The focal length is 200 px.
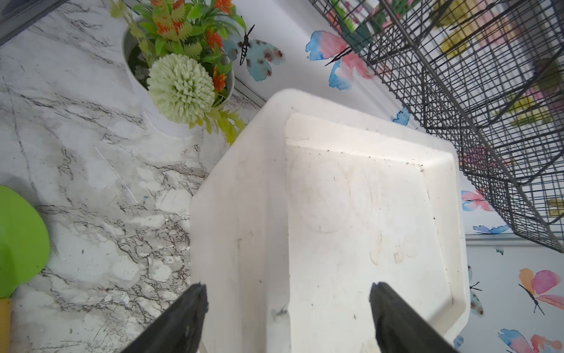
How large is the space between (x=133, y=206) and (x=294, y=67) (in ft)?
1.181

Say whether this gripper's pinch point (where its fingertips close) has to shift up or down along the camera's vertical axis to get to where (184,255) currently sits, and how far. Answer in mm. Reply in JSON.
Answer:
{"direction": "down", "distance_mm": 59}

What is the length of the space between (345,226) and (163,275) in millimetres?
277

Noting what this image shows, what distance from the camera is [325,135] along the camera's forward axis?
0.144 metres

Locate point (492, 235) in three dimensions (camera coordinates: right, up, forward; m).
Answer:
(0.732, -0.181, 0.694)

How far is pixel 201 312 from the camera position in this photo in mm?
89

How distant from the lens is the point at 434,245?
0.731 feet

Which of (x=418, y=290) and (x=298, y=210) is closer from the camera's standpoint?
(x=298, y=210)

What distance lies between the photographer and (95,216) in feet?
0.867

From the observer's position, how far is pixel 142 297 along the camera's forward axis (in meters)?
0.272

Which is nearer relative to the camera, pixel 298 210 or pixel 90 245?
pixel 298 210

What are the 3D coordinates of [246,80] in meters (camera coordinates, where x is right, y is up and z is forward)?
(-0.085, 0.209, 0.444)

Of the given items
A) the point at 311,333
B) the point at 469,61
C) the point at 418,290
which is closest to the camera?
the point at 311,333

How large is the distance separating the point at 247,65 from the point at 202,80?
242 mm

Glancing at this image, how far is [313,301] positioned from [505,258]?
891mm

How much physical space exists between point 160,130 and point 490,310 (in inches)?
40.79

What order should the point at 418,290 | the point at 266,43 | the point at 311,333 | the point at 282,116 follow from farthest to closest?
the point at 266,43, the point at 418,290, the point at 311,333, the point at 282,116

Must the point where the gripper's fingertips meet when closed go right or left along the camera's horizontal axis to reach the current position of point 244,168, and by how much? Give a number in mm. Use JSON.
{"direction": "left", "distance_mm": 25}

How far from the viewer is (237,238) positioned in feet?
0.419

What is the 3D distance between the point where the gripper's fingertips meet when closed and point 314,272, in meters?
0.061

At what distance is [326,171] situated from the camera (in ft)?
0.539

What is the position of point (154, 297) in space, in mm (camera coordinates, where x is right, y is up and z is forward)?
(-184, -155, 278)

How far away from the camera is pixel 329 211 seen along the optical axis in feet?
0.527

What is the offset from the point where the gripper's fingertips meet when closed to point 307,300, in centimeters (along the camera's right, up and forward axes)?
(1.7, -3.3, 5.2)

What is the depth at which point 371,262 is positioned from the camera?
0.571 feet

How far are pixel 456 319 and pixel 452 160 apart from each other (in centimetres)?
15.5

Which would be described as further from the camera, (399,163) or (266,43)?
(266,43)
